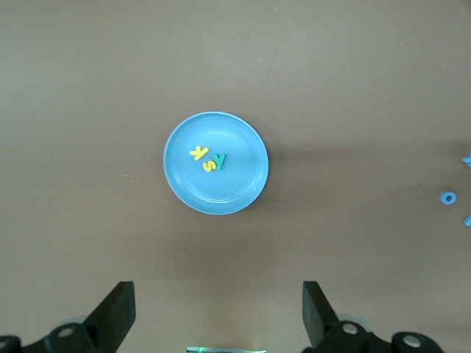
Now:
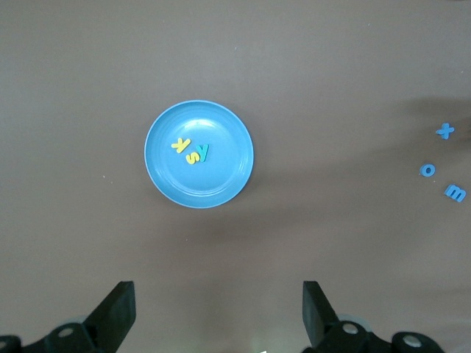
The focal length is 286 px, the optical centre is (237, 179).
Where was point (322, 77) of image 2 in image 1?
[346, 96]
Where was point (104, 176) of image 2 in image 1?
[125, 175]
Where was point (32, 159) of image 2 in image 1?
[62, 154]
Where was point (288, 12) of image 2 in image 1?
[316, 27]
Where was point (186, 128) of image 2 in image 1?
[205, 136]
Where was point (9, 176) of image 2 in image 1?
[42, 168]
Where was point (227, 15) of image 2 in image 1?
[254, 27]
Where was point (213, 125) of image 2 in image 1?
[231, 135]
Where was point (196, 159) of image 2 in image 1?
[213, 167]
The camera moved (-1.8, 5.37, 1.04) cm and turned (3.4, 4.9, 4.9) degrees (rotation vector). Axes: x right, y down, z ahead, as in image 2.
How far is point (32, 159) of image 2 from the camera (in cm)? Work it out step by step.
In image 1: (62, 154)
Lens distortion: small
Without the rotation = (62, 154) rotated by (-3.4, -4.9, -4.9) degrees = (26, 187)
Disparity in y = 187 - 159 = 28 px
Pixels from centre = 187 - 179 = 8 px
Depth = (focal length * move down - pixels from centre * move ahead) / disparity = (286 * 5.37 - 8 * 1.04) / 28 = (1535.82 - 8.32) / 28 = 1527.5 / 28 = 54.6 cm
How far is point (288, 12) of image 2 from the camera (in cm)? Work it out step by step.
In image 1: (316, 27)
Lens distortion: small
Without the rotation = (316, 27) rotated by (-3.4, -4.9, -4.9) degrees = (277, 46)
Disparity in y = 46 - 12 = 34 px
Pixels from centre = 46 - 179 = -133 px
Depth = (focal length * move down - pixels from centre * move ahead) / disparity = (286 * 5.37 - (-133) * 1.04) / 34 = (1535.82 - (-138.32)) / 34 = 1674.14 / 34 = 49.2 cm
